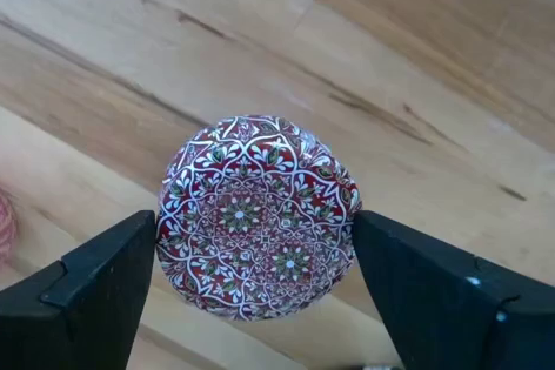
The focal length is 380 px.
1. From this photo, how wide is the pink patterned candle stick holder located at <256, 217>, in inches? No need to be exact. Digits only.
2
